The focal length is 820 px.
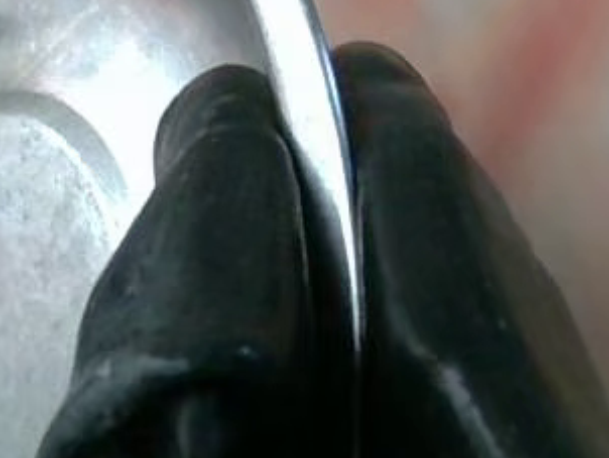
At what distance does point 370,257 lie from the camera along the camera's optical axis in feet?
0.208

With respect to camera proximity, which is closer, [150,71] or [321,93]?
[321,93]

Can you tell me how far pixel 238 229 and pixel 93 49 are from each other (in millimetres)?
84

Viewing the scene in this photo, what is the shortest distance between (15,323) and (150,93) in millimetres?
45

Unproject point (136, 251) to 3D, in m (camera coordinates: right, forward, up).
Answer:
(-0.013, 0.063, -0.002)

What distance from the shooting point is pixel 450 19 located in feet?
0.703

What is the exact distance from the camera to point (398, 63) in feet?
0.274

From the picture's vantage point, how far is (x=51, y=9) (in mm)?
141

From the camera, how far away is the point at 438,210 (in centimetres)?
6.4

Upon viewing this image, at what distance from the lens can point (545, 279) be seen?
0.065 meters

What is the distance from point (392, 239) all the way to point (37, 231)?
89 mm

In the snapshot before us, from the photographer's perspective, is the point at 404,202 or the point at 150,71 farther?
the point at 150,71

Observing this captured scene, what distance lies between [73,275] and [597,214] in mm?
113

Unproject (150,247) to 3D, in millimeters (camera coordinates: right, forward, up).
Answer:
(-12, 62, -1)

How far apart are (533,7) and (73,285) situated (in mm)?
134

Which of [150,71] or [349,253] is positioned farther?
[150,71]

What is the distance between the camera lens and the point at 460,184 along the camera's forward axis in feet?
0.217

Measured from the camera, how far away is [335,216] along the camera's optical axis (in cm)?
6.9

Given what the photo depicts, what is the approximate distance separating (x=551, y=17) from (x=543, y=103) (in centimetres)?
2.3

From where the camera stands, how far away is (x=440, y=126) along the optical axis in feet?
0.239

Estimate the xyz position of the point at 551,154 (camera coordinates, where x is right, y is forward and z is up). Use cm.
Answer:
(5.7, 18.8, 1.7)
